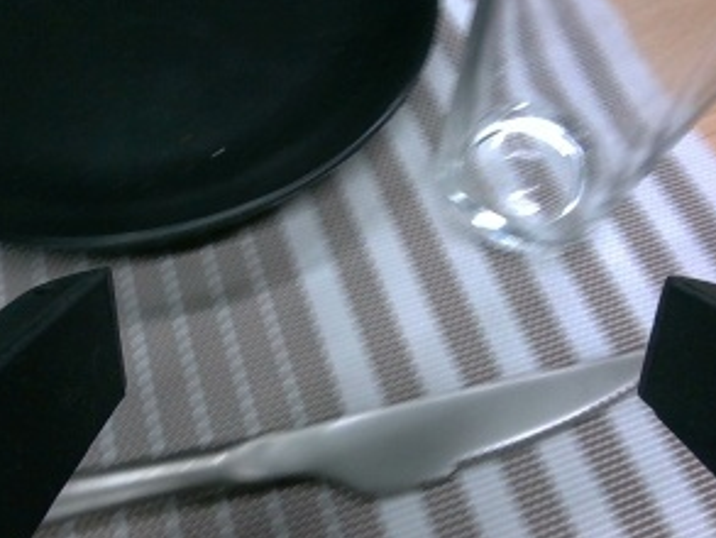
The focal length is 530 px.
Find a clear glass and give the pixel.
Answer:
(536, 165)

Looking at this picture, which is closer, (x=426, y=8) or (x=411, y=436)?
(x=411, y=436)

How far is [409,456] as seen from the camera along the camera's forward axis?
5.41 inches

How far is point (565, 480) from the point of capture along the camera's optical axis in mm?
141

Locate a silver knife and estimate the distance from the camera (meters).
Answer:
(365, 446), 0.137 meters

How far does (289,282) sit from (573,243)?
9.1 centimetres

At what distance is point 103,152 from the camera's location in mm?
170

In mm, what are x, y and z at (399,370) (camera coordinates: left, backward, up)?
(-12, -151, -29)

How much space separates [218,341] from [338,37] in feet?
0.393

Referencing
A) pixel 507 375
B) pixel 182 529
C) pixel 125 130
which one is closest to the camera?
pixel 182 529

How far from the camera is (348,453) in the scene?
13.6 centimetres

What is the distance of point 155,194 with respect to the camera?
15.4 centimetres

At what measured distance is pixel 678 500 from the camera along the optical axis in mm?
140

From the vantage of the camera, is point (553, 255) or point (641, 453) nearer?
point (641, 453)

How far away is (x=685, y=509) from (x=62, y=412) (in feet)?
0.487

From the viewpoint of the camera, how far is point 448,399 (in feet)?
0.472

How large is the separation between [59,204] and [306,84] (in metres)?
0.090

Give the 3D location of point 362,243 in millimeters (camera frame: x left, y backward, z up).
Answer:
(-1, -169, 8)

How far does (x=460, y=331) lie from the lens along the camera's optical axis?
0.517ft

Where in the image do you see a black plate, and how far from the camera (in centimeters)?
(120, 91), 18.3 centimeters
